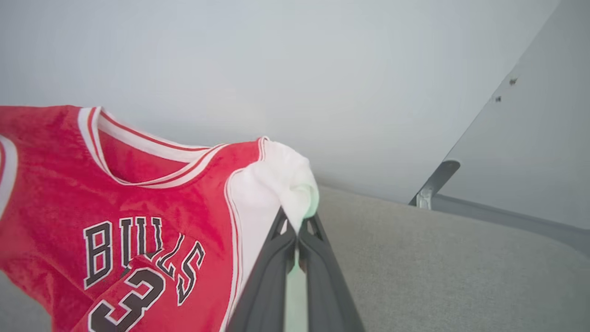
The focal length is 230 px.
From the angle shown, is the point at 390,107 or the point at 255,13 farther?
the point at 390,107

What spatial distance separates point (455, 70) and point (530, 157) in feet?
1.064

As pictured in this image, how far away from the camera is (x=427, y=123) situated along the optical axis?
415mm

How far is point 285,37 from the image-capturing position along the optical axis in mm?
350

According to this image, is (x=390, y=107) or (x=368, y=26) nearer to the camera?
(x=368, y=26)

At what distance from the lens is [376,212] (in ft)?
1.262

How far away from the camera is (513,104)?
0.384 metres

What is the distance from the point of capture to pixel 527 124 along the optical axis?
40.5cm

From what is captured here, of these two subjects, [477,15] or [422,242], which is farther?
[422,242]

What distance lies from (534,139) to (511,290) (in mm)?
309

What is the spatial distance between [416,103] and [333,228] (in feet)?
0.849

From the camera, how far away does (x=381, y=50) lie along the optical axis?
0.336 metres

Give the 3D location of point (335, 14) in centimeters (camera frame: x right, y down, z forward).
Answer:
(5.8, -21.1, 31.2)

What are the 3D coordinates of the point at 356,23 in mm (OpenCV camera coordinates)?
(89, -199, 315)

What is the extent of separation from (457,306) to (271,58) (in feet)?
1.488

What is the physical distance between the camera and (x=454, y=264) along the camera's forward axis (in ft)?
1.078

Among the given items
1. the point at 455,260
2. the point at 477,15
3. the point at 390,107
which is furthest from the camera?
the point at 390,107

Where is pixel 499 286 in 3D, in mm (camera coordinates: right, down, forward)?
(298, 177, 311)

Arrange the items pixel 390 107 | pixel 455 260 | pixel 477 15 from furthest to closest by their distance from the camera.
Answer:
pixel 390 107 > pixel 455 260 > pixel 477 15

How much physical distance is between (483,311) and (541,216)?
537mm

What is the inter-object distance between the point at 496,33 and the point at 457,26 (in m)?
0.051

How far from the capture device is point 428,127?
0.419m

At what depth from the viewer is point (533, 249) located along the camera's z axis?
347mm
